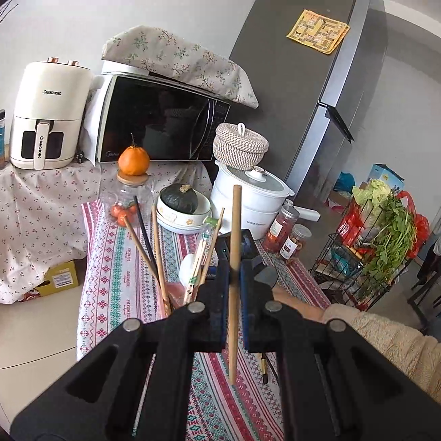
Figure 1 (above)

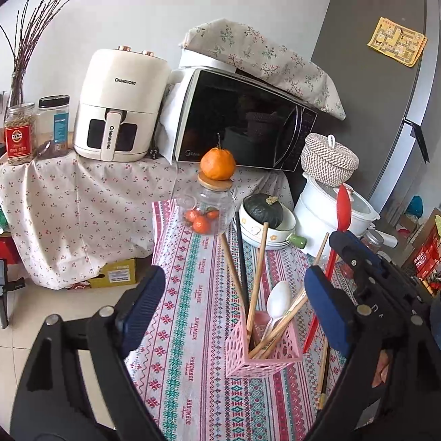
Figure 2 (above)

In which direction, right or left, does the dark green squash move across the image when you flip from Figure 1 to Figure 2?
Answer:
Right
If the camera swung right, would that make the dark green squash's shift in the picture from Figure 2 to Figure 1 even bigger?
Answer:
Yes
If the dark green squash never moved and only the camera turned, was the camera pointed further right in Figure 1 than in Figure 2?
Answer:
Yes
